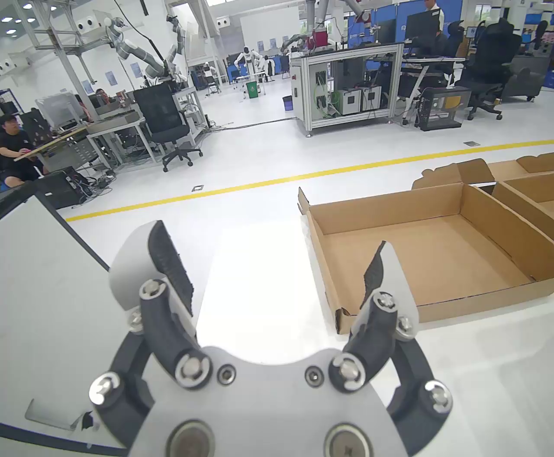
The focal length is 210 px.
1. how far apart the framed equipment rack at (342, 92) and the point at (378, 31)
Approx. 0.99 meters
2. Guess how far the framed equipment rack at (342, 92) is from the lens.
Approx. 2.76 meters
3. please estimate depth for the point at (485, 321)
Approx. 0.25 meters
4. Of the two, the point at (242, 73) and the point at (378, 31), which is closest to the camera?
The point at (378, 31)
